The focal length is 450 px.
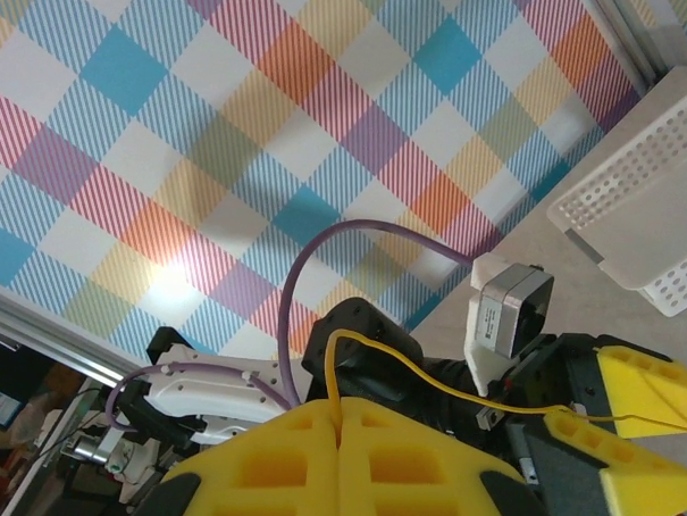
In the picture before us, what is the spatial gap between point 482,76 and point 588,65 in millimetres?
207

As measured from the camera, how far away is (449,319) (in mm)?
803

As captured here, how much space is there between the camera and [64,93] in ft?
2.022

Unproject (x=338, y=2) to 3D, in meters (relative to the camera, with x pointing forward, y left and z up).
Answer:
(0.651, 0.007, 0.376)

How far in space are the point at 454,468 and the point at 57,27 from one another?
2.434 ft

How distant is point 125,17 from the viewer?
59.9 centimetres

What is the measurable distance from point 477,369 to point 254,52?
22.45 inches

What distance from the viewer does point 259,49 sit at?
65.1cm

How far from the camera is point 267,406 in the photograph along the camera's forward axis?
0.399 meters

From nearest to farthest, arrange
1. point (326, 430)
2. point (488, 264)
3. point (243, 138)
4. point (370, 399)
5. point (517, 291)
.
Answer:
point (326, 430) → point (517, 291) → point (488, 264) → point (370, 399) → point (243, 138)

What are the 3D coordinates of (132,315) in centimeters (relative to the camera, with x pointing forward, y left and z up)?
(76.7, 36.9, -10.0)

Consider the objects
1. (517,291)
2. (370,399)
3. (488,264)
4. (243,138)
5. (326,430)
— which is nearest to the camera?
(326,430)

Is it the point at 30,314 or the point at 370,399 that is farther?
the point at 30,314

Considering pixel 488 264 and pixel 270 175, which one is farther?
pixel 270 175

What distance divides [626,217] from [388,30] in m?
0.447

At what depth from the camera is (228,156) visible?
70.1 centimetres

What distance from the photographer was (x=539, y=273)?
25.6 cm

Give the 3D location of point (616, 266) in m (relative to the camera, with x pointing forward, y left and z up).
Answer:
(0.529, -0.320, -0.010)

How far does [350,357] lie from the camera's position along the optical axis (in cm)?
27.7

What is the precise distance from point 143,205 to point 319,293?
340 millimetres

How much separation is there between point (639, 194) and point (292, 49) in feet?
1.812

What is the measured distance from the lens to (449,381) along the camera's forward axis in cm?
30.1

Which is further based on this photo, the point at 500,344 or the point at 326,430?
the point at 500,344
